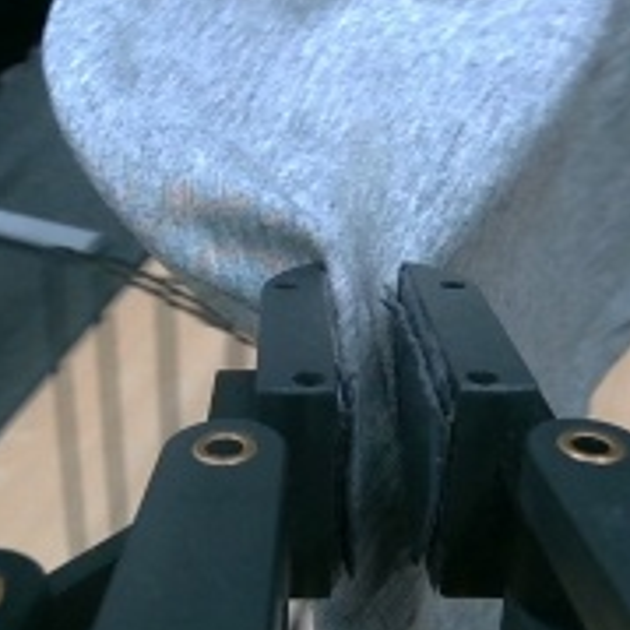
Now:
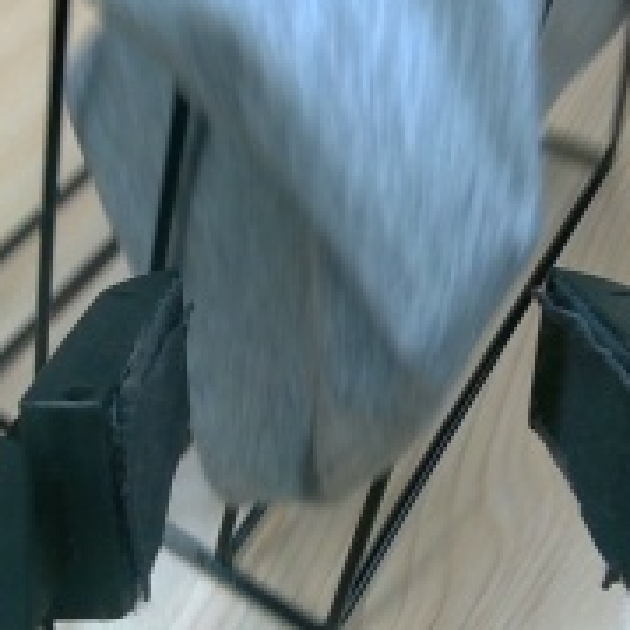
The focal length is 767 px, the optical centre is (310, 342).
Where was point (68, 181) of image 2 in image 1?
hidden
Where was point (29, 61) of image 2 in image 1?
[145, 403]
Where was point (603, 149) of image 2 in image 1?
hidden
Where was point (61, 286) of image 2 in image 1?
hidden
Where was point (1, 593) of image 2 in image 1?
on the gripper
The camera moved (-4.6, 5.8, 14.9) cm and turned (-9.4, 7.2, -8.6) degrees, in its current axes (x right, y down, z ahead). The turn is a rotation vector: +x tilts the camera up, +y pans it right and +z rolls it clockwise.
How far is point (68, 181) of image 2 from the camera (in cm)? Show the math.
Same point in image 1: hidden, so can't triangulate
Depth by eye ≈ 28.2 cm
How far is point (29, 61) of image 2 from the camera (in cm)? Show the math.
Same point in image 1: (145, 403)
Lens distortion: small
Corrected for the turn = (145, 403) rotated by (9.4, -7.2, 8.6) degrees = (42, 243)
Shift in y = 243 − 61 = 182 px
Pixels from centre = 243 − 342 = -99 px
Depth = (focal length × move down − pixels from centre × move ahead) / shift = (767 × 5.8 − (-99) × 14.9) / 182 = (4448.6 − (-1475.1)) / 182 = 5923.7 / 182 = 32.5 cm
